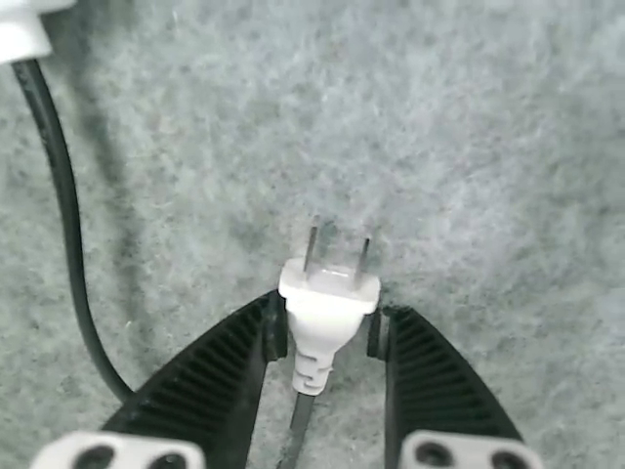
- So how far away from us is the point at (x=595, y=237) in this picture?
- about 111 mm
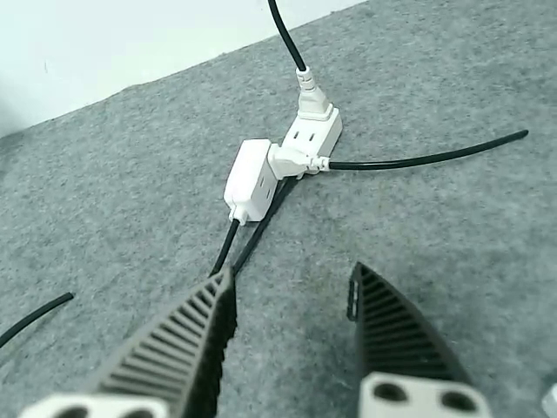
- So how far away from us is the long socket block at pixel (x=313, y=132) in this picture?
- about 270 mm
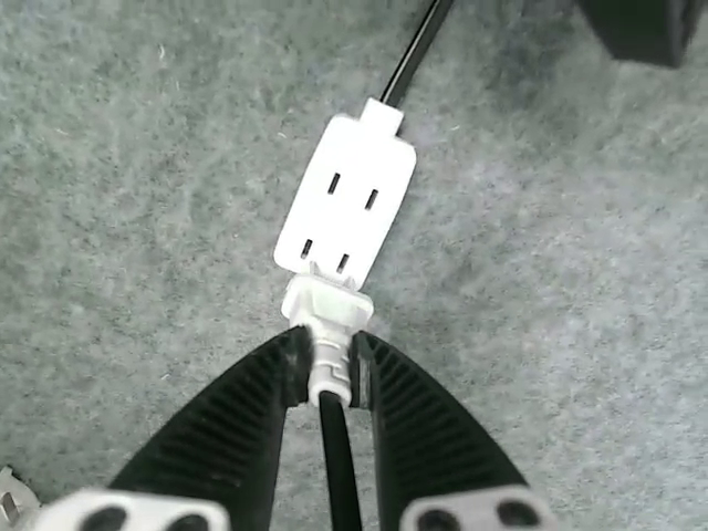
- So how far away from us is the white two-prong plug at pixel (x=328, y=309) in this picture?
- about 142 mm
